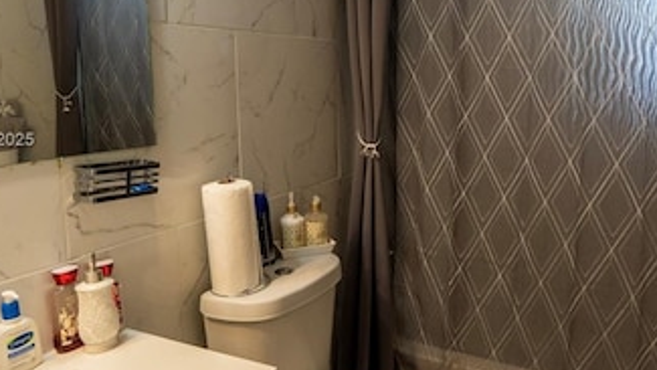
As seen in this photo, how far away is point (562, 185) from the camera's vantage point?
5.13 feet

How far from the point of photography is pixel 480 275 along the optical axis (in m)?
1.77

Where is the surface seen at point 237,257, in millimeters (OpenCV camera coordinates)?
(-200, 165, 1357)

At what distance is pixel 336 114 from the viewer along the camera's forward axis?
74.9 inches

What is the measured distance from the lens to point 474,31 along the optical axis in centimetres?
163

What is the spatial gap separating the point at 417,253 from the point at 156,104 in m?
0.98

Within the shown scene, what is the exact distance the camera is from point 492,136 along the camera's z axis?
1658 millimetres

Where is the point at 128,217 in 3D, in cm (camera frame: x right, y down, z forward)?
(-42, 7, 131)

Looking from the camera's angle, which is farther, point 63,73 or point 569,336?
point 569,336

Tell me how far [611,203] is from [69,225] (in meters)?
1.36

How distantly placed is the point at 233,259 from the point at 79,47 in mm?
556

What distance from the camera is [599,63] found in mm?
1448

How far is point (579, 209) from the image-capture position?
1548 mm

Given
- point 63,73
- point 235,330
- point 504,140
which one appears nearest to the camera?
point 63,73

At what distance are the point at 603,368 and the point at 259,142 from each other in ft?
4.05

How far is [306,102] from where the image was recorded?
176 centimetres

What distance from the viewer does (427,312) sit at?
6.23 feet

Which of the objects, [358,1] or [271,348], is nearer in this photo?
[271,348]

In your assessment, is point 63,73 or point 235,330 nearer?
point 63,73

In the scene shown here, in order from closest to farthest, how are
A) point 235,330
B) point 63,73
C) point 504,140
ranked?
point 63,73 → point 235,330 → point 504,140

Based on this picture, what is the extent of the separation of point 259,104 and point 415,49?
539mm

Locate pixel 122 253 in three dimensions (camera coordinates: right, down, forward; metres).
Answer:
(-0.43, 0.14, 1.31)

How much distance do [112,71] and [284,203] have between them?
642 millimetres
